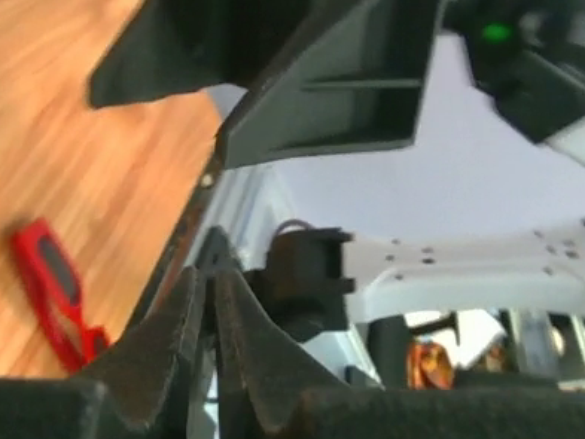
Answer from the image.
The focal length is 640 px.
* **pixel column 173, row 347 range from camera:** 92 millimeters
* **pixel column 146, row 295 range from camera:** 527 millimeters
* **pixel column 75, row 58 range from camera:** 501 millimeters
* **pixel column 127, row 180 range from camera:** 536 millimeters
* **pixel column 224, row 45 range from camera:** 279 millimeters
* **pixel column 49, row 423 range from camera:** 31 millimeters
